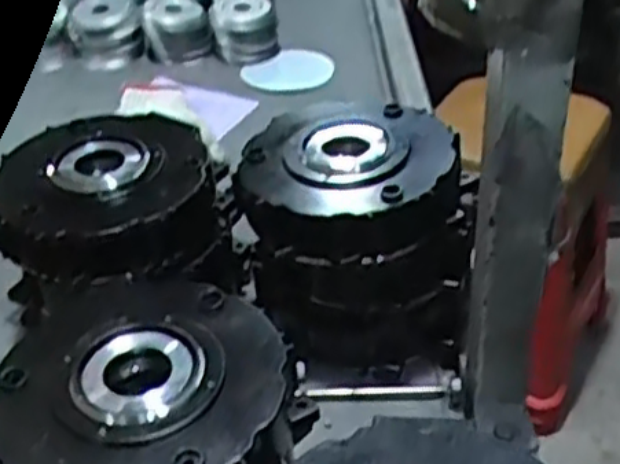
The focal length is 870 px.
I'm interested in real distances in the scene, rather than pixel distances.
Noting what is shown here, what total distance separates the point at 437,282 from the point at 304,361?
0.408 ft

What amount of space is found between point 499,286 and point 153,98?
1.781 ft

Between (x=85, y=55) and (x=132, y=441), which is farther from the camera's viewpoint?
(x=85, y=55)

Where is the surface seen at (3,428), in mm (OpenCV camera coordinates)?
(-167, 108, 478)

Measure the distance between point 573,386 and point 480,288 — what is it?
3.557 ft

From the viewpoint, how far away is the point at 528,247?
56.1 centimetres

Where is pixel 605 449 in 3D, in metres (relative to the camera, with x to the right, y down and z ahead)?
(0.534, 0.394, 1.559)

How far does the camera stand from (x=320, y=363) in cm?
70.7

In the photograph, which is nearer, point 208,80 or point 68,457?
point 68,457

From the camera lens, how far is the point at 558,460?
4.941 ft

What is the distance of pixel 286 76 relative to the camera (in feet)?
3.551

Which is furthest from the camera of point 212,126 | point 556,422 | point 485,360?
point 556,422

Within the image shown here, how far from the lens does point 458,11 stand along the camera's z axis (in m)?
0.475

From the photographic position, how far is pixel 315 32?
1294mm

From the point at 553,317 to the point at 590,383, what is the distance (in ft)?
0.637

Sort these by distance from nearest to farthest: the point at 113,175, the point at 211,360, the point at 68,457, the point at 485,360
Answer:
the point at 68,457, the point at 211,360, the point at 485,360, the point at 113,175

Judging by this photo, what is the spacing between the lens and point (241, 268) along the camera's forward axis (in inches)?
29.66

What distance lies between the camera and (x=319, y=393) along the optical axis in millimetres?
668

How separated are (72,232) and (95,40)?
560mm

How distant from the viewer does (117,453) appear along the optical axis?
46.1 cm

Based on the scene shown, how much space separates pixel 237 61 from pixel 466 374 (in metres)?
0.588

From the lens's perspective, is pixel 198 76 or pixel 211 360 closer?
pixel 211 360

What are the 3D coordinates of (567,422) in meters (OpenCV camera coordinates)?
(0.471, 0.349, 1.582)
